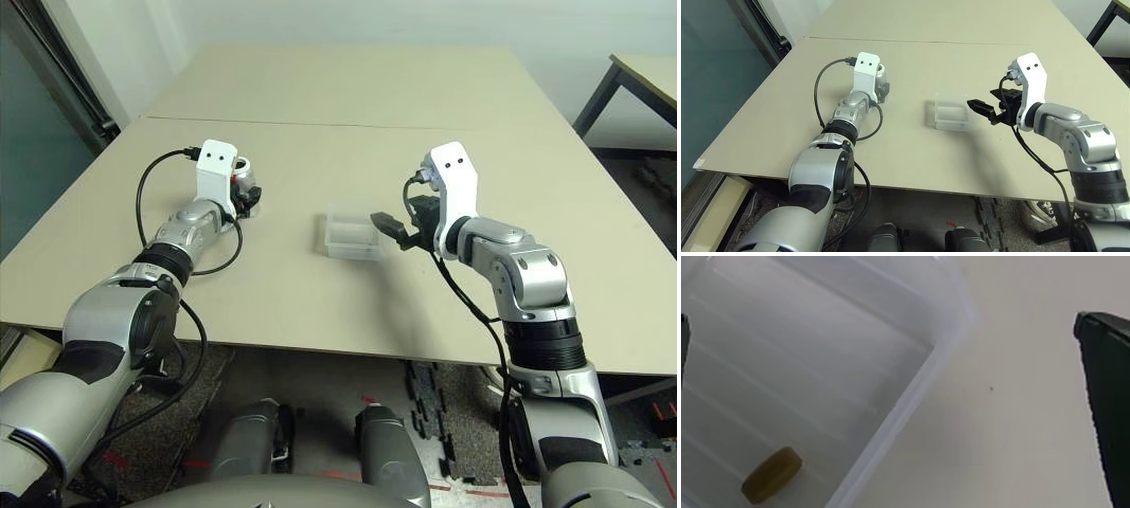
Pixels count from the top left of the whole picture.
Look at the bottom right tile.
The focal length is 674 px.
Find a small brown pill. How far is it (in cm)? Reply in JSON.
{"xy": [770, 474], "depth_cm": 20.3}
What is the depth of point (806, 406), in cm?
22.6
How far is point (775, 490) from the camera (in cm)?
20.5
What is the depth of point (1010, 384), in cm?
22.3
